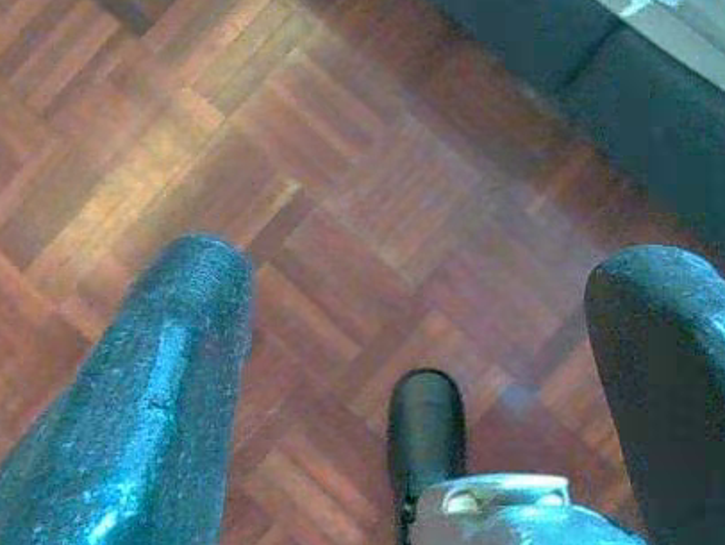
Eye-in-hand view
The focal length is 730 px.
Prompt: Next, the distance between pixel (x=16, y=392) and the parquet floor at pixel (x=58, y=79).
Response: about 31.0 centimetres

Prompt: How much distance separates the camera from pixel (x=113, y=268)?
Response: about 69.3 centimetres

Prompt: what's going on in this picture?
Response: it's a view looking down at a reddish-brown wooden parquet floor, with some dark, bluish rounded things sticking up from the bottom and a dark object in the top right corner.

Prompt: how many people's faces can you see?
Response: none at all

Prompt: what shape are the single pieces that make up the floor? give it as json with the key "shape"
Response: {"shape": "rectangle"}

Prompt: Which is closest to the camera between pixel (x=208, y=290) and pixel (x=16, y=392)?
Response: pixel (x=208, y=290)

